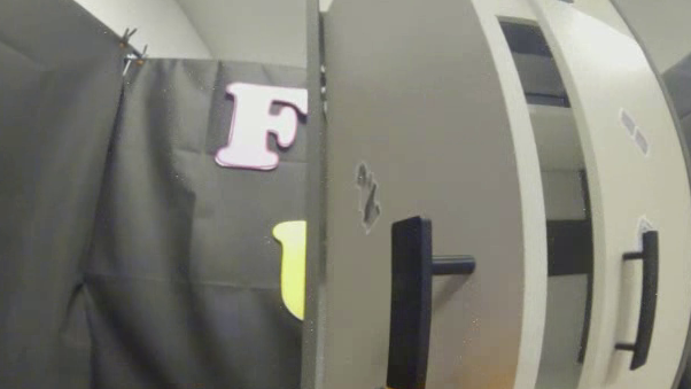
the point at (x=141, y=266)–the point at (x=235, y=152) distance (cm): 38
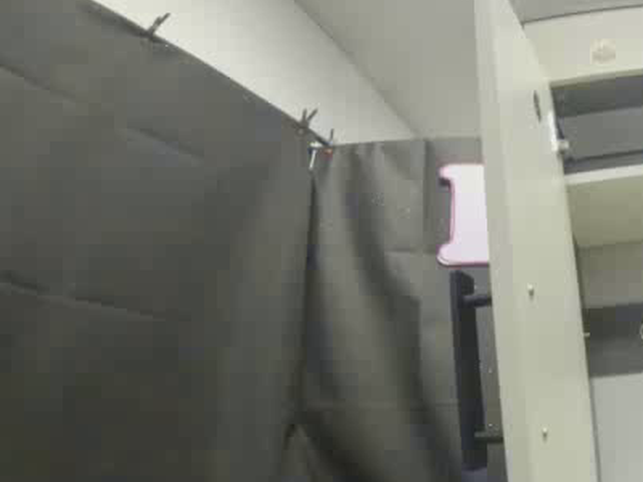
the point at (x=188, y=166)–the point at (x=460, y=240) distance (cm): 61
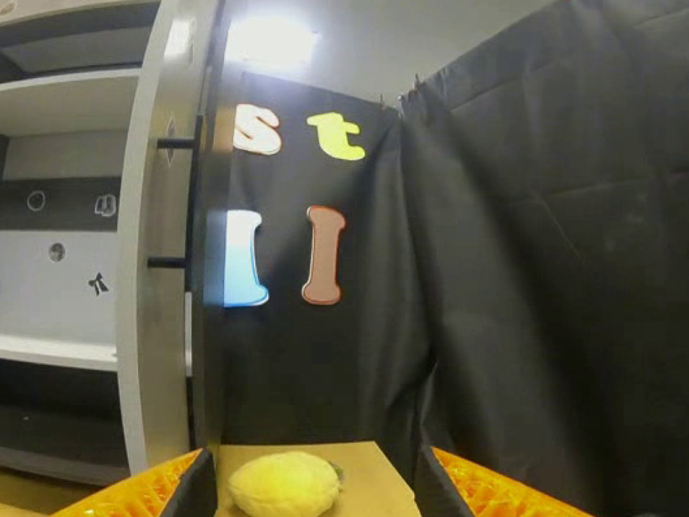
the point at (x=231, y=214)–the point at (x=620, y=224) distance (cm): 88
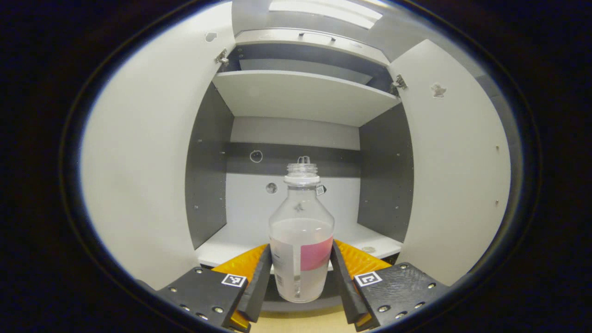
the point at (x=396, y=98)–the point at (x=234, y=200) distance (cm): 64
